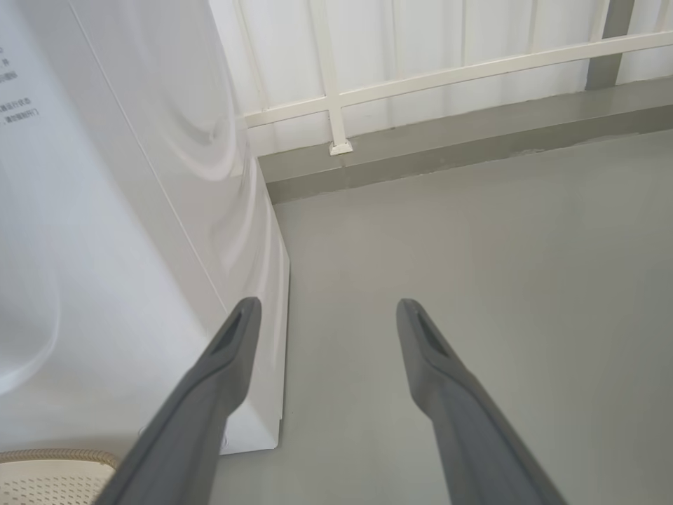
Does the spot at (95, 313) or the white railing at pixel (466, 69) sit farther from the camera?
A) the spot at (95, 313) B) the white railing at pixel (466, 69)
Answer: B
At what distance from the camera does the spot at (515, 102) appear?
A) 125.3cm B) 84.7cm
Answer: A
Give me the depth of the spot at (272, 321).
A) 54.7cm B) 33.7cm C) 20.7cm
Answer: A
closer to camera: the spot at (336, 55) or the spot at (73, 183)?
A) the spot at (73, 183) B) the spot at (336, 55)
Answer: A
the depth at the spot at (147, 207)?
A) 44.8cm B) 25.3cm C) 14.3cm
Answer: B
